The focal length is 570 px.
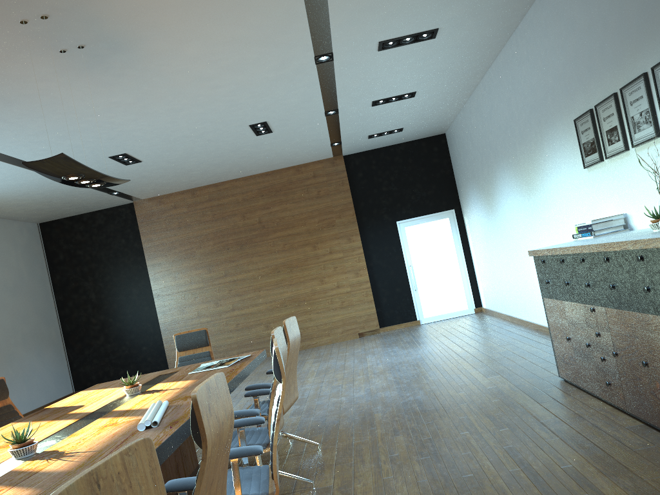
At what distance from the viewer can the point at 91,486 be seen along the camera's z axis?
115 cm

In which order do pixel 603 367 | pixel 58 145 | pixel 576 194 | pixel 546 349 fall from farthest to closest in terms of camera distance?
pixel 58 145
pixel 546 349
pixel 576 194
pixel 603 367

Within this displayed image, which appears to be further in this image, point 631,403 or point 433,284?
point 433,284

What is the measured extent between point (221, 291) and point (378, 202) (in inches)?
145

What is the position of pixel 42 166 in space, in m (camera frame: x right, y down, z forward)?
(-2.02, -0.75, 4.01)

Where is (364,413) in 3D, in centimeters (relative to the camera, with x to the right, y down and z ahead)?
(34, 137, 560)

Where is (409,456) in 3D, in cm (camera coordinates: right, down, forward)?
(57, 132, 412)

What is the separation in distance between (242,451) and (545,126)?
5.18 metres

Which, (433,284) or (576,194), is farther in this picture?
(433,284)

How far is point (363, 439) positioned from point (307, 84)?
4.31 meters

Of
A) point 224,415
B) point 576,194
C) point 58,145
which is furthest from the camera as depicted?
point 58,145

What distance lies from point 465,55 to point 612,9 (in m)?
2.76

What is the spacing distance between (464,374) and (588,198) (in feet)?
7.41

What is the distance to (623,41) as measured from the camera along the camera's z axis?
4400mm

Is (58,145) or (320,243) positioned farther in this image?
(320,243)

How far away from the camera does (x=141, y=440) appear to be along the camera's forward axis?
4.47ft

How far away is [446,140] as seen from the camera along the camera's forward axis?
11607 mm

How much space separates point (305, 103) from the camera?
7.66m

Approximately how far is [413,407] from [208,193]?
7.67 m

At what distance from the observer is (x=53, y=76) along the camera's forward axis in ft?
17.2

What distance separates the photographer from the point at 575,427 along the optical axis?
3993 mm

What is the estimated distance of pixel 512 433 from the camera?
415 centimetres

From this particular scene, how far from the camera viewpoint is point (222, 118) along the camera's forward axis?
7.54 m
